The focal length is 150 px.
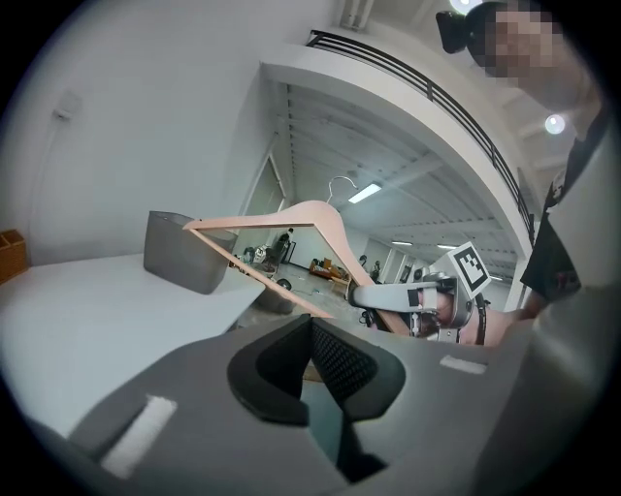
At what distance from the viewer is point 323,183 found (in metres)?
3.751

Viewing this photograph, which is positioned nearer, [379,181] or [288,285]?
[379,181]

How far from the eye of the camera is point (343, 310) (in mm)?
3557

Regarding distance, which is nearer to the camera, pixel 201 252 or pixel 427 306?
pixel 427 306

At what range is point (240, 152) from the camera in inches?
52.03

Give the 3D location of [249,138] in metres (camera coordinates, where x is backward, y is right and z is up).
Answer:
(-1.357, -0.674, 1.216)

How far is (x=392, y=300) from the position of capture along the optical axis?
0.487 ft

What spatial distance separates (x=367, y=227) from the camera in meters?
5.174

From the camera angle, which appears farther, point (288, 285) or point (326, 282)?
point (326, 282)

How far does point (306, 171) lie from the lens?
3455 mm

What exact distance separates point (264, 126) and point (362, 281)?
217.3 centimetres

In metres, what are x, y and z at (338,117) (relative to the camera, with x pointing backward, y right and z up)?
(-1.527, 0.368, 1.677)

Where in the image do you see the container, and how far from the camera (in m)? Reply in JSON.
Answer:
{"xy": [185, 250], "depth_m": 0.441}

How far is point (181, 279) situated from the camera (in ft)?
1.491

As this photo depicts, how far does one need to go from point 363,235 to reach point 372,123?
4416mm

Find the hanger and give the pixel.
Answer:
(321, 215)

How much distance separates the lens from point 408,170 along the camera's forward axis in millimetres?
1817

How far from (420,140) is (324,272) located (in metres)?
4.356

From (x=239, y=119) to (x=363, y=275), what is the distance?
162.1 centimetres
